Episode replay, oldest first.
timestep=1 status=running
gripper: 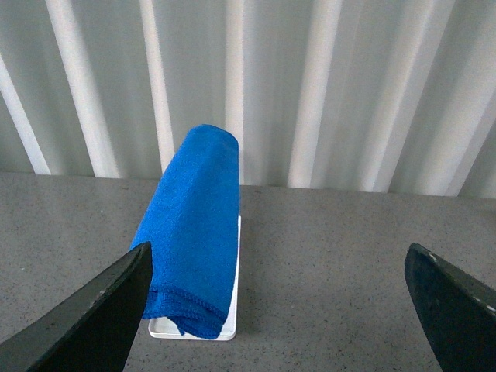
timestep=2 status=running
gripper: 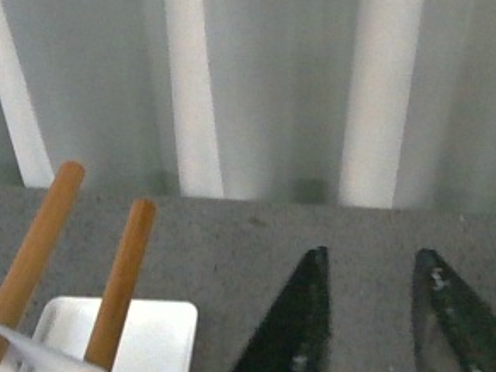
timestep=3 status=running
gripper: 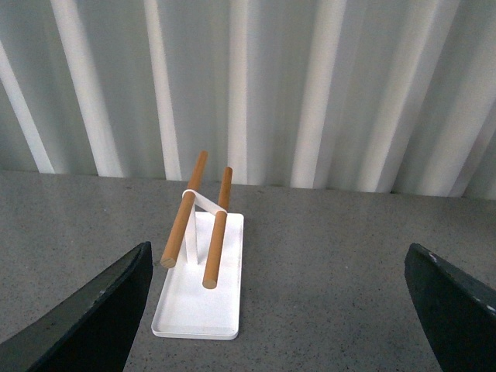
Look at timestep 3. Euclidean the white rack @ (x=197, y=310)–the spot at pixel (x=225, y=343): 6.0 cm
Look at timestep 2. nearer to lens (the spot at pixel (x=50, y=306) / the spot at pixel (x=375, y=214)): the spot at pixel (x=50, y=306)
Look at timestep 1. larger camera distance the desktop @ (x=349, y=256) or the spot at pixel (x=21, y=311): the desktop @ (x=349, y=256)
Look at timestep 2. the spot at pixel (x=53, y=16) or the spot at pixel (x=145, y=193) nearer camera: the spot at pixel (x=53, y=16)
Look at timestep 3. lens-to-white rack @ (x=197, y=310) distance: 41.1 cm
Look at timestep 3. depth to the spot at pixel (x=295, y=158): 67.9 cm
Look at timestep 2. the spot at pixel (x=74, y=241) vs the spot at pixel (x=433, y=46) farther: the spot at pixel (x=74, y=241)
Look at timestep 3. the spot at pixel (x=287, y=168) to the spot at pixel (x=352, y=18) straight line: 31.5 cm
